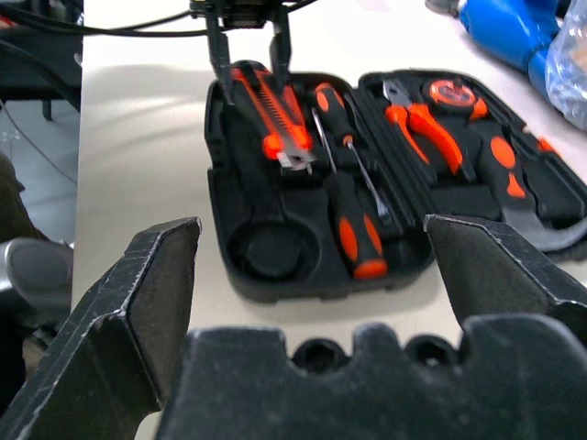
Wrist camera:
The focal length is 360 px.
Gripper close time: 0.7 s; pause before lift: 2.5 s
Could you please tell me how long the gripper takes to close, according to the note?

0.7 s

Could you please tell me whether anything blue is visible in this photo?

Yes, at the upper right.

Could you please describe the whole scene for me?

An open black case holding orange and black hand tools lies on a pale tabletop. Dark gripper jaws fill the foreground, and another gripper with cables reaches in from the top towards a tool in the case. A blue object and some clear plastic are at the upper right.

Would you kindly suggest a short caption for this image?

Robot grippers over an open tool kit

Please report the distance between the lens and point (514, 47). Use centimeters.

About 41.5 centimetres

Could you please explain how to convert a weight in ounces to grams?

Multiply the number of ounces by about 28.35 to get grams.

